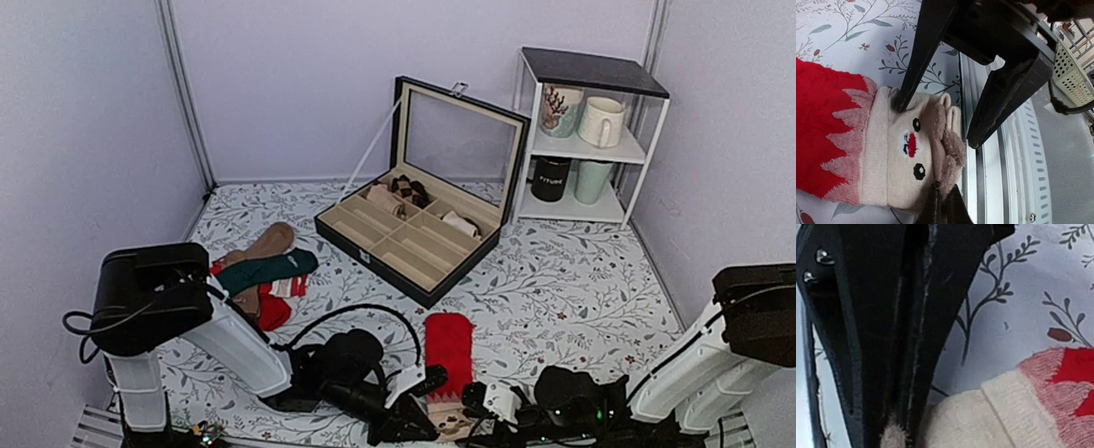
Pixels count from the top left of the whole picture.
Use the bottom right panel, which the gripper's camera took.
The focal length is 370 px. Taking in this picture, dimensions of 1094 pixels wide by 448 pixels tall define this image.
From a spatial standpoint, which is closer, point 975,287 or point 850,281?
point 850,281

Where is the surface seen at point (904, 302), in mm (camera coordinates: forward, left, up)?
(105, 11, 10)

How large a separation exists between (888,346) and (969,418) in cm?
3.6

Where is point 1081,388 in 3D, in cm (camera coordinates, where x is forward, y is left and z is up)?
(11.4, -4.4, -1.6)

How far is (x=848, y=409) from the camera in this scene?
0.362ft

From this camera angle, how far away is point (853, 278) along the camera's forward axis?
0.091m

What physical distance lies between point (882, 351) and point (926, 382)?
0.056 ft

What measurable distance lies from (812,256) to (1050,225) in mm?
142

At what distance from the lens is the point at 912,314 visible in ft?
0.340

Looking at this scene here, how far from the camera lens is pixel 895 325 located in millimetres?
100

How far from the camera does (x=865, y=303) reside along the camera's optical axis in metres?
0.094

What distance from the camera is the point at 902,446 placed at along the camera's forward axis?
0.103 m

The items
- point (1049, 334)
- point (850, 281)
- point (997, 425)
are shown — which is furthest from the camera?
point (1049, 334)

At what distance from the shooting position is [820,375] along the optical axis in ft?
0.471

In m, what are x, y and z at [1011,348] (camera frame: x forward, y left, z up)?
(0.149, -0.027, -0.005)

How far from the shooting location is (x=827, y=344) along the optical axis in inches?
4.80

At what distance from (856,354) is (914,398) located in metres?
0.022

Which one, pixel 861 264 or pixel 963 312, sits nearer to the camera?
pixel 861 264

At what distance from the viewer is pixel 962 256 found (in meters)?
0.104

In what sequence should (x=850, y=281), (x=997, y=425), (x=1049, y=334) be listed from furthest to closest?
(x=1049, y=334)
(x=997, y=425)
(x=850, y=281)

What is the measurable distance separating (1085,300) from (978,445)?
0.305ft

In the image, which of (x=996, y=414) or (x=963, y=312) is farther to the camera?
(x=963, y=312)

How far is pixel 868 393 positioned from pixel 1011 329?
0.249 feet
